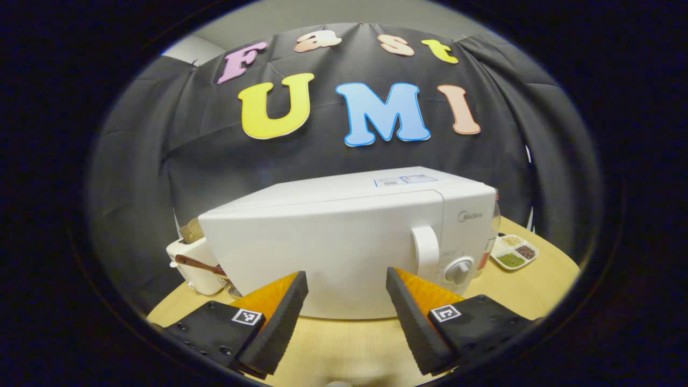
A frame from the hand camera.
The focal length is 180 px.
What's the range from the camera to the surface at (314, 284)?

The depth is 210mm.

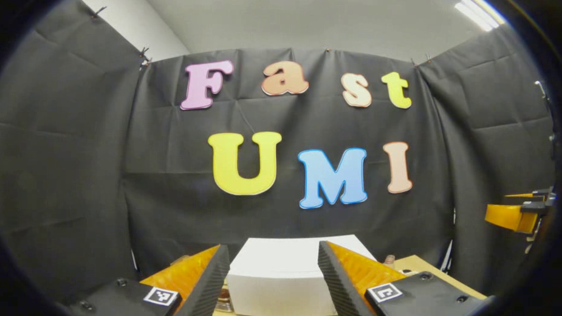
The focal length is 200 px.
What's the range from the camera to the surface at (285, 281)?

The depth is 434mm.

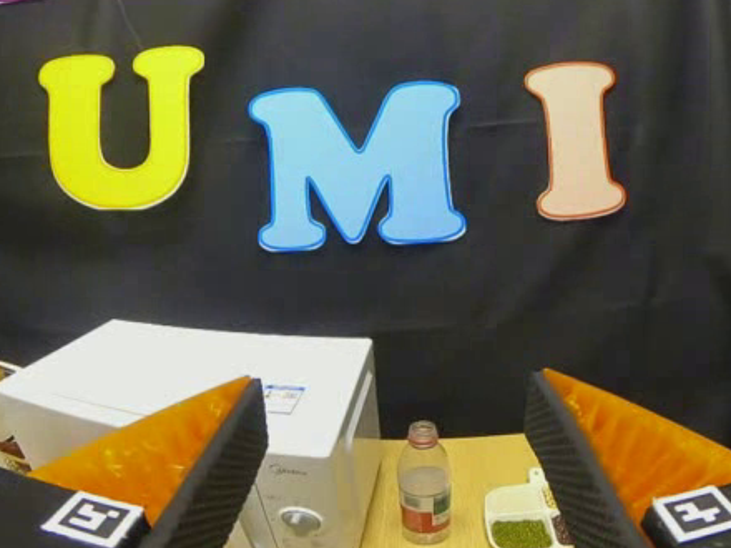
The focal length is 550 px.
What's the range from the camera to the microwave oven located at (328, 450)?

The depth is 465mm.

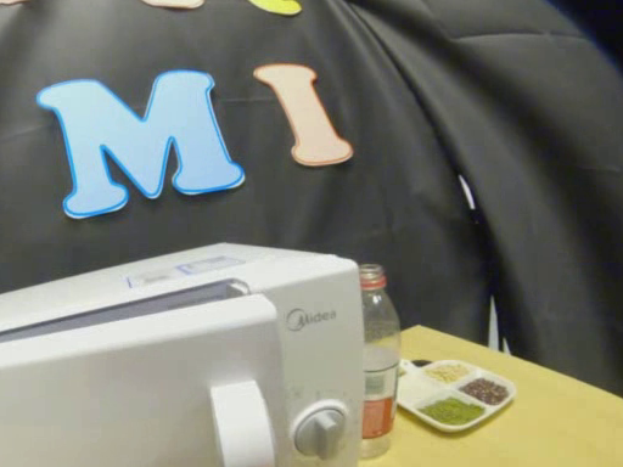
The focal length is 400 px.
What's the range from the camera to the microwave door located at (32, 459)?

The depth is 122mm.

